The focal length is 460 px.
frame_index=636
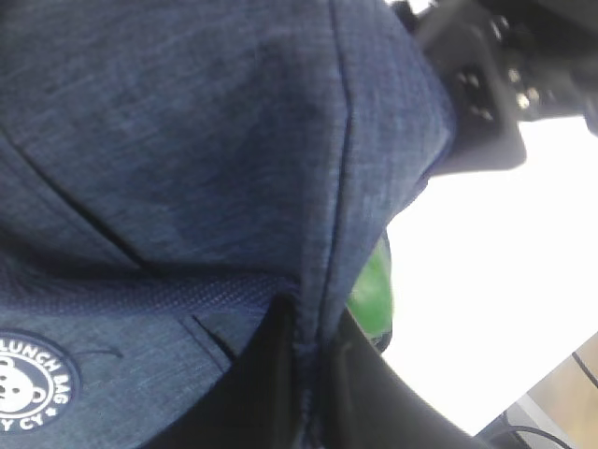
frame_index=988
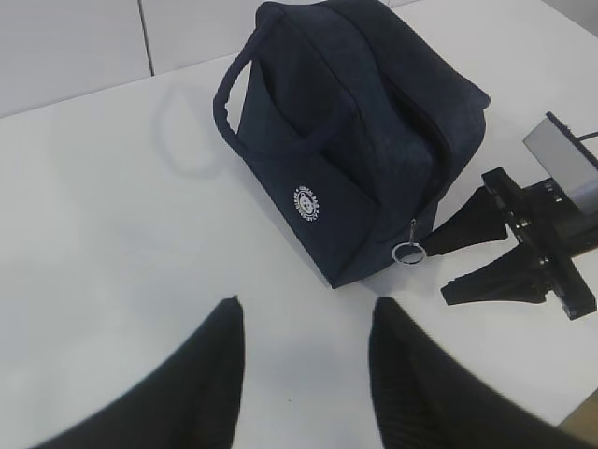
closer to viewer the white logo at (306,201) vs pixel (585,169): pixel (585,169)
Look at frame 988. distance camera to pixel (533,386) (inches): 16.1
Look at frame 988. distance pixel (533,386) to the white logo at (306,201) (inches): 10.2
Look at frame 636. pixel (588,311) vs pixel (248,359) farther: pixel (588,311)
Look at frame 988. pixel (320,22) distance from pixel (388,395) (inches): 12.4
